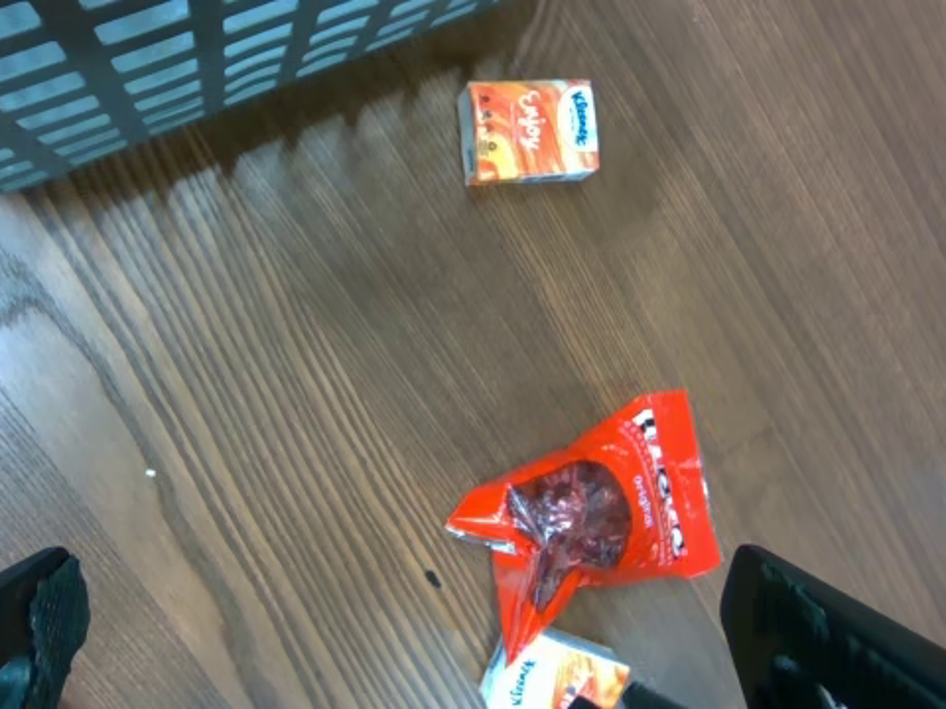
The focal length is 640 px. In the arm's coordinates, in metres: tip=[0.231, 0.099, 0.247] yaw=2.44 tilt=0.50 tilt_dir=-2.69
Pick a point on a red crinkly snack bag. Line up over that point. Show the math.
Red crinkly snack bag: at (594, 518)
Where the gripper would land: (295, 417)
Offset right in the image ≈ 0.157 m
Offset up in the image ≈ -0.052 m
Image right, in the arm's axes = (cos(yaw), sin(yaw)) = (cos(2.44), sin(2.44)) = (-0.764, 0.645)
Image up, in the arm's axes = (-sin(yaw), cos(yaw)) = (-0.645, -0.764)
Move = offset right × image right + offset up × image up = 0.157 × (-0.764, 0.645) + (-0.052) × (-0.645, -0.764) = (-0.086, 0.141) m
Goal = tip + move = (0.231, 0.099) + (-0.086, 0.141) = (0.145, 0.240) m
Distance to move = √((-0.086)² + 0.141²) = 0.165 m
Lined up already (within 0.02 m)? 0.165 ≥ 0.02, so no
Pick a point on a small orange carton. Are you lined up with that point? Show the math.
Small orange carton: at (529, 119)
Where the gripper would land: (295, 417)
Offset right in the image ≈ 0.122 m
Offset up in the image ≈ 0.165 m
Image right, in the arm's axes = (cos(yaw), sin(yaw)) = (cos(2.44), sin(2.44)) = (-0.764, 0.645)
Image up, in the arm's axes = (-sin(yaw), cos(yaw)) = (-0.645, -0.764)
Move = offset right × image right + offset up × image up = 0.122 × (-0.764, 0.645) + 0.165 × (-0.645, -0.764) = (-0.200, -0.047) m
Goal = tip + move = (0.231, 0.099) + (-0.200, -0.047) = (0.031, 0.052) m
Distance to move = √((-0.200)² + (-0.047)²) = 0.205 m
Lined up (within 0.02 m)? 0.205 ≥ 0.02, so no
